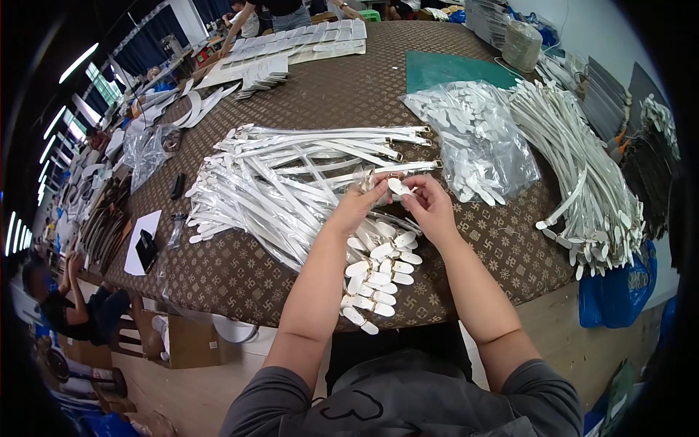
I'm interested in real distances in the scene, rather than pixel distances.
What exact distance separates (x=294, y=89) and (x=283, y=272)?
705mm

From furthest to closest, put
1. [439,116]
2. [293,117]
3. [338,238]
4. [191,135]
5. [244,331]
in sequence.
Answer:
[244,331] > [191,135] > [293,117] > [439,116] > [338,238]

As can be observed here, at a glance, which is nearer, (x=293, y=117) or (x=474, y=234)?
(x=474, y=234)

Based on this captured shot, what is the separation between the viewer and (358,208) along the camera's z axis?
363mm

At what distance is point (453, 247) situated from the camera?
0.321m

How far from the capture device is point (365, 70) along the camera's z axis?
0.770m

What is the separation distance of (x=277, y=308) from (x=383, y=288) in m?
0.212

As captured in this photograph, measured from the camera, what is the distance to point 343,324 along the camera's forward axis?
0.384 metres

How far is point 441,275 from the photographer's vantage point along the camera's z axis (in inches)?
15.21

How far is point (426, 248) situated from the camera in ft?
1.354

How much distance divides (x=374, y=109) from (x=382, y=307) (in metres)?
0.551

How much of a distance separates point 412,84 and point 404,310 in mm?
727

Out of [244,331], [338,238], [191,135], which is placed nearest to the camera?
[338,238]

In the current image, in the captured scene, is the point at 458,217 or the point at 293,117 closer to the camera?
the point at 458,217

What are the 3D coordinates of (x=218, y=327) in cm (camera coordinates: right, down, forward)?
(-79.1, 68.7, 110.4)

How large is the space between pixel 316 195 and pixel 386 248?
0.659 feet

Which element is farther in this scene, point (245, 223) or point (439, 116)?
point (439, 116)

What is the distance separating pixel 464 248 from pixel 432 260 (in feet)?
0.301

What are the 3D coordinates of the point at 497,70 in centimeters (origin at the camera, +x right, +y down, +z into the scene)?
(67.4, -64.8, 65.5)

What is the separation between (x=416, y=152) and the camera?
525 mm

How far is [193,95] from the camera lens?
86.0 centimetres

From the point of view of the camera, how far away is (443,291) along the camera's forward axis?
0.372 metres

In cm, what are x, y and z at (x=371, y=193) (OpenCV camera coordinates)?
(4.2, -3.8, 36.2)
